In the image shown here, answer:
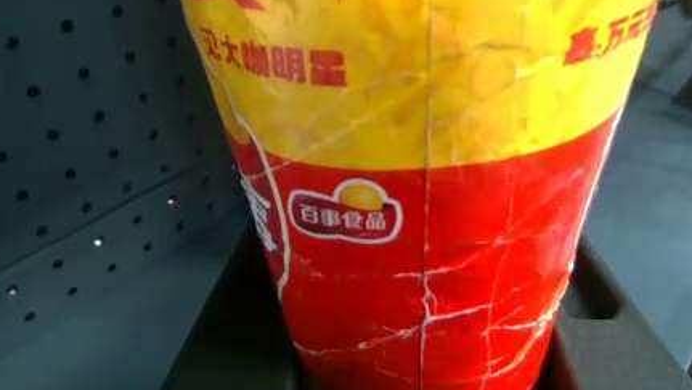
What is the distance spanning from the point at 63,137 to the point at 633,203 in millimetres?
414

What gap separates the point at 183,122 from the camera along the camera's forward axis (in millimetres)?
317

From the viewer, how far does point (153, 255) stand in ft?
1.13

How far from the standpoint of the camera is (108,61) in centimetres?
26.5

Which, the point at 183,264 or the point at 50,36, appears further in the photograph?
the point at 183,264

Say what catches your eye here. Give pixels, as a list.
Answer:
- can [426, 130]

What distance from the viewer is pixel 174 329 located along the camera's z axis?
0.31m

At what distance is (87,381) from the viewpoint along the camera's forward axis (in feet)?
0.94

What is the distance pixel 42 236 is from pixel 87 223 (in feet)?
0.08

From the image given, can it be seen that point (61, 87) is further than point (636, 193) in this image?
No

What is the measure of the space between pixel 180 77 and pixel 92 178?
74mm

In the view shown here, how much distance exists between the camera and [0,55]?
0.750ft

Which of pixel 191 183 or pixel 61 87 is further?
pixel 191 183

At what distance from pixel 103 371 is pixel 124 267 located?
0.07 meters

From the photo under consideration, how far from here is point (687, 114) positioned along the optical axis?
0.53 meters

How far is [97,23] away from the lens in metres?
0.25

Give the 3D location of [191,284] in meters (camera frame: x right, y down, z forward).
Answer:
(-0.098, 0.057, 0.339)

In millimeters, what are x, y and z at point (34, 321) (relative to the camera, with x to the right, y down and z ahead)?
(-176, 72, 300)
